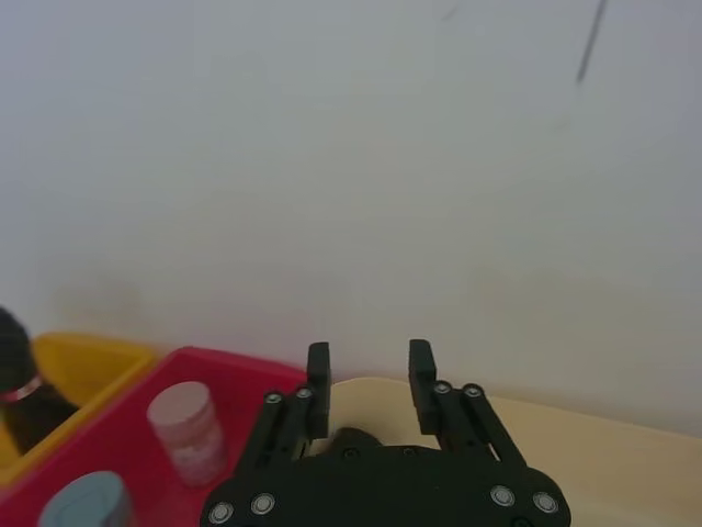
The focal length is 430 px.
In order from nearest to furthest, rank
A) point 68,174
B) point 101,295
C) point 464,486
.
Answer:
point 464,486 → point 68,174 → point 101,295

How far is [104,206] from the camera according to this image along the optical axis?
0.411m

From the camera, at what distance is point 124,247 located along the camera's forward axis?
1.400 feet

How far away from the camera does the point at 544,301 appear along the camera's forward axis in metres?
0.312

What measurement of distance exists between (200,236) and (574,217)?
303 millimetres

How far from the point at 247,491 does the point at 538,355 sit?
285 millimetres

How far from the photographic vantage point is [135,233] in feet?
1.355

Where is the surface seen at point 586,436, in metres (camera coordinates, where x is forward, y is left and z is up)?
(0.311, -0.171, -0.126)

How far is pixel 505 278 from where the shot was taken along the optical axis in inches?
12.38

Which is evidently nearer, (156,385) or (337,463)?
(337,463)

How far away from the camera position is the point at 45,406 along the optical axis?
1.304 feet

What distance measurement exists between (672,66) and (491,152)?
103 millimetres

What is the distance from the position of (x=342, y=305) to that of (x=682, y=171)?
253 millimetres

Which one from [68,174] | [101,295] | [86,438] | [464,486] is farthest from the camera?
[101,295]

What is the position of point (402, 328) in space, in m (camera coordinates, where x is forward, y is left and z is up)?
(0.362, -0.042, -0.055)

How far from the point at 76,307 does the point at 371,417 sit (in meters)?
0.364

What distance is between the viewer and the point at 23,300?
1.707ft

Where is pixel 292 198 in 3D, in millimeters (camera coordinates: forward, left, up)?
(342, 47, 52)

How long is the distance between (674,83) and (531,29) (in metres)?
0.084

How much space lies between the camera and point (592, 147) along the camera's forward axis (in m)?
0.262

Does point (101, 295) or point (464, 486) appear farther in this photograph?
point (101, 295)

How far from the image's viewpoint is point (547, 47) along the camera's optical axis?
24.8 cm

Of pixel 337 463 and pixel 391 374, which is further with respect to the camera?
pixel 391 374
